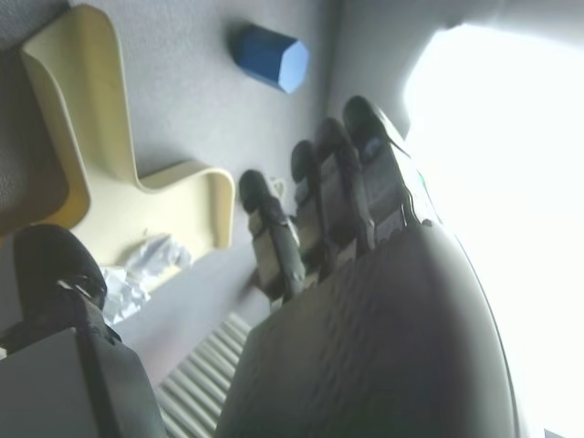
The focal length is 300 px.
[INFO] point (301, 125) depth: 305 millimeters
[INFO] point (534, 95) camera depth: 210 millimeters
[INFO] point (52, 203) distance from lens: 140 millimeters
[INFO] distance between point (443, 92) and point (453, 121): 27 millimeters
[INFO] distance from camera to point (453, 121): 262 millimeters
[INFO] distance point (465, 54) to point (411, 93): 54 millimeters
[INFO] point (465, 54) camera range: 221 millimeters
